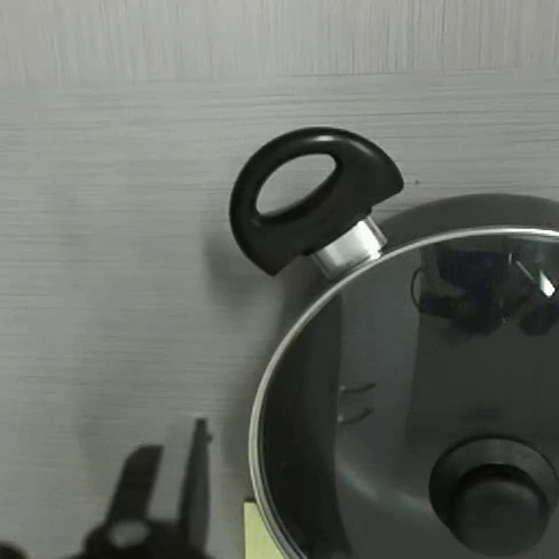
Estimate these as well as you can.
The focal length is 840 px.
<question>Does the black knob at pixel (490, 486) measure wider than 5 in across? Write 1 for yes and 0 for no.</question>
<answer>0</answer>
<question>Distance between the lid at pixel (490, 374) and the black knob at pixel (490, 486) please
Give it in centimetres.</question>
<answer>10 cm.</answer>
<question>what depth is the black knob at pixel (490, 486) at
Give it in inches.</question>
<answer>15 in.</answer>
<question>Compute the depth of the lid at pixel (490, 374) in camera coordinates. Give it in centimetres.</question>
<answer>47 cm.</answer>
